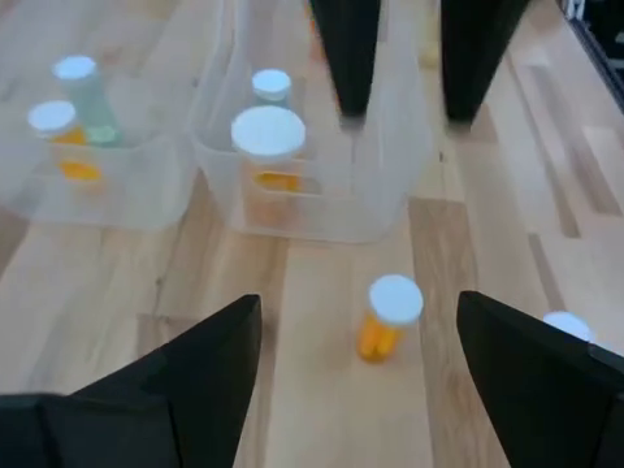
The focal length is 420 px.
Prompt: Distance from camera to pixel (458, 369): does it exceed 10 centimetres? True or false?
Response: true

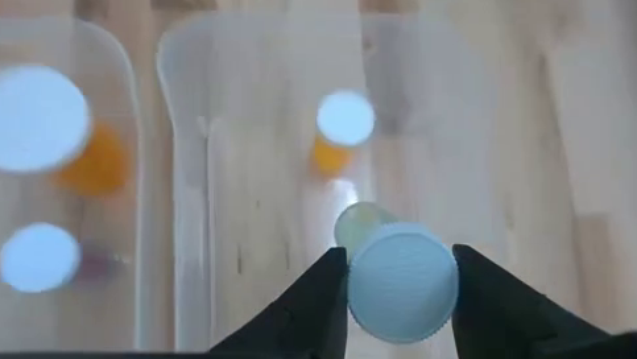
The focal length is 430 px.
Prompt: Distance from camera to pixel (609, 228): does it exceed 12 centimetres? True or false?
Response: true

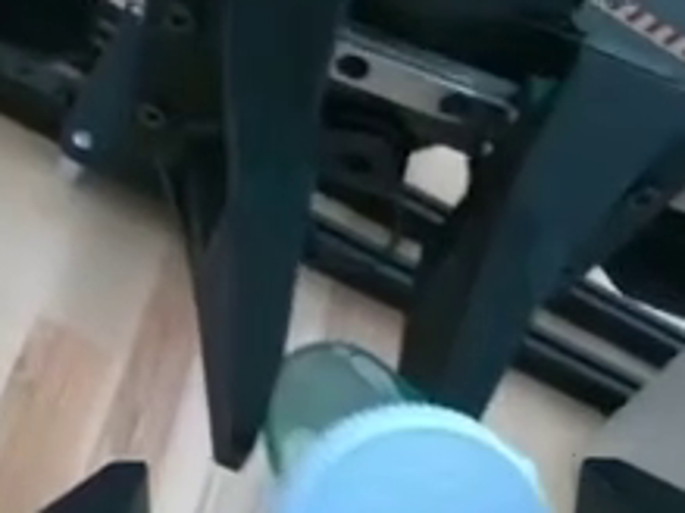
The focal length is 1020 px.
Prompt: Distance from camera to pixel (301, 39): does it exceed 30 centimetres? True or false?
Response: false

